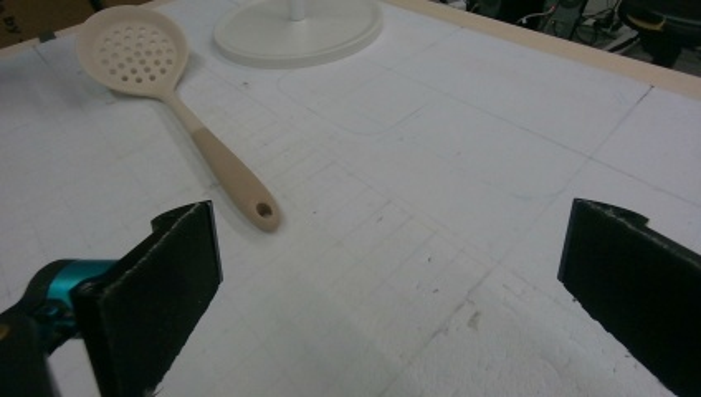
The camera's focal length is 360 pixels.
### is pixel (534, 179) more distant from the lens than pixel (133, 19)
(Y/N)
N.

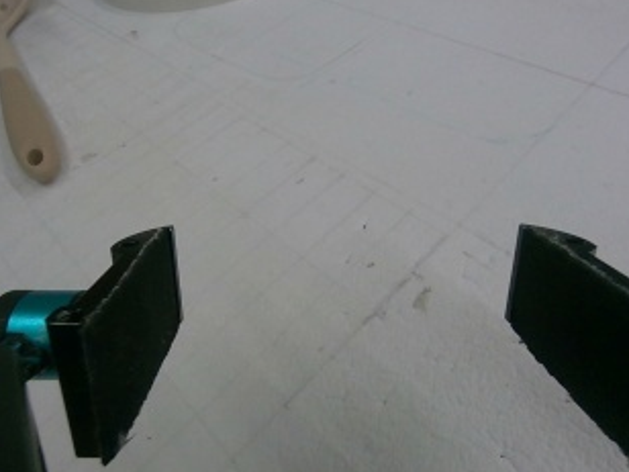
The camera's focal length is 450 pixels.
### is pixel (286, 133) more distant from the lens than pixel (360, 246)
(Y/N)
Y.

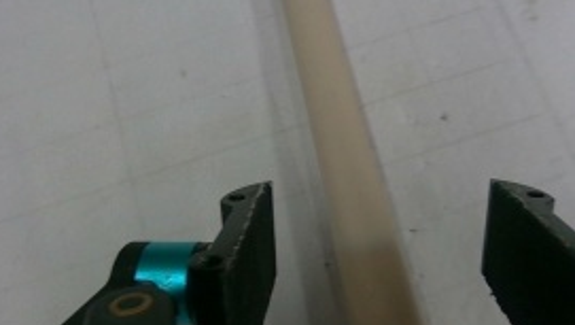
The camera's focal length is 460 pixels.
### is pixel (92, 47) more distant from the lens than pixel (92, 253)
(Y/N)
Y.

